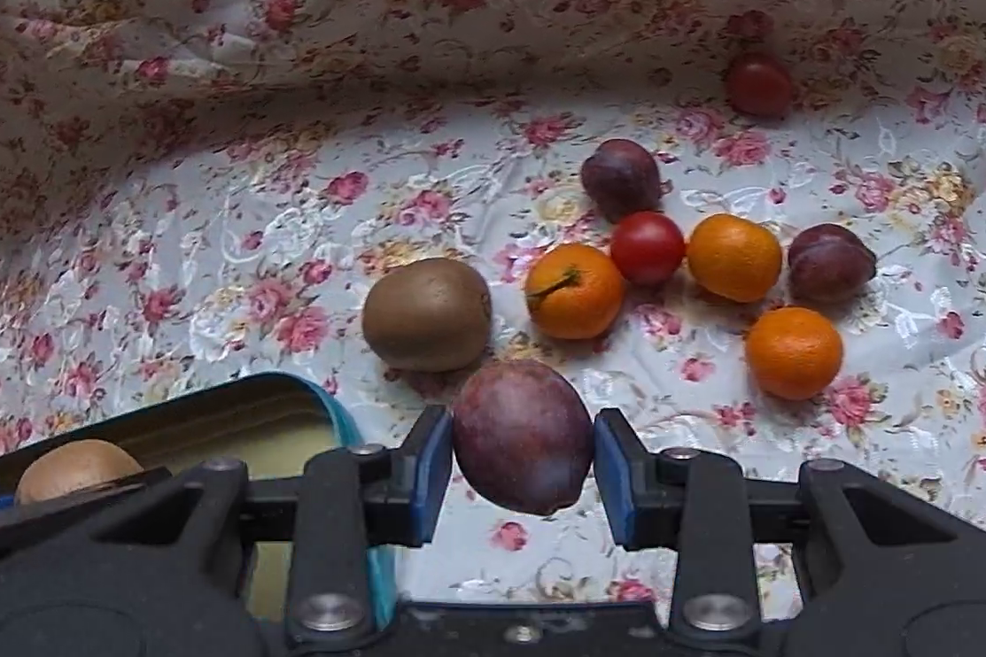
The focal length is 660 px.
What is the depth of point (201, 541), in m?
0.066
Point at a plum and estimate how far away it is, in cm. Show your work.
Pixel: (524, 448)
Opposite edges: (519, 360), (526, 513)
Apparent size = √((526 − 519)² + (513 − 360)²) = 153 px
True size ≈ 3.1 cm
Depth = focal length × true size / apparent size = 660 × 3.1 / 153 = 13.4 cm
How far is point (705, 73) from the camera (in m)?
0.368
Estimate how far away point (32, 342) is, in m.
0.362
